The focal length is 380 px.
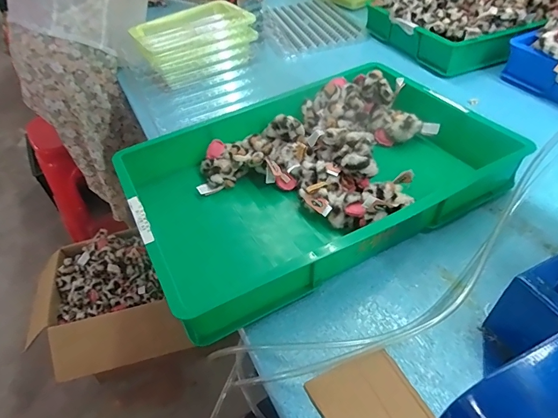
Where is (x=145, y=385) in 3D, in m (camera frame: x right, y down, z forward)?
(-0.426, 0.562, 1.195)

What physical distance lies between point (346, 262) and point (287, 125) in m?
0.283

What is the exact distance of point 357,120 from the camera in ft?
2.451

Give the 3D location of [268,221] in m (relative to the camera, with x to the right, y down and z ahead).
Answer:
(-0.018, 0.021, 0.620)

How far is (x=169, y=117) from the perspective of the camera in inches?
31.64

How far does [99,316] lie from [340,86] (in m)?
0.826

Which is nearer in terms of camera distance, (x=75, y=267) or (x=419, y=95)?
(x=419, y=95)

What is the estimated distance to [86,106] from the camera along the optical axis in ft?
3.491

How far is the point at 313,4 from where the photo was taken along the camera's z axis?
4.364 ft

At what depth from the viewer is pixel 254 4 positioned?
0.991 m

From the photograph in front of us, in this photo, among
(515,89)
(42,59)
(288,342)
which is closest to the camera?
(288,342)

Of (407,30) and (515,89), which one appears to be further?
(407,30)

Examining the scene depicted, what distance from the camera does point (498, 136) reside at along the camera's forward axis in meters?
0.622

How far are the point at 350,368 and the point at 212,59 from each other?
70.2 cm

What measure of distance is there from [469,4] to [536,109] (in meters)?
0.292

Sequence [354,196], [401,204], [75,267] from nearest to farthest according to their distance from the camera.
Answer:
[401,204] → [354,196] → [75,267]

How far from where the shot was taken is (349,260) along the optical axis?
520mm

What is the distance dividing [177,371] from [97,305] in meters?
0.347

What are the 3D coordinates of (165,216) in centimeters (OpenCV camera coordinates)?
(-18.0, 1.2, 59.8)

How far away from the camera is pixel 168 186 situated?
669 mm

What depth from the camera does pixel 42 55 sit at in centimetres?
95.9

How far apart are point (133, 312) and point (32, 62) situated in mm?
710

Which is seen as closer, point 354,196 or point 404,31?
point 354,196
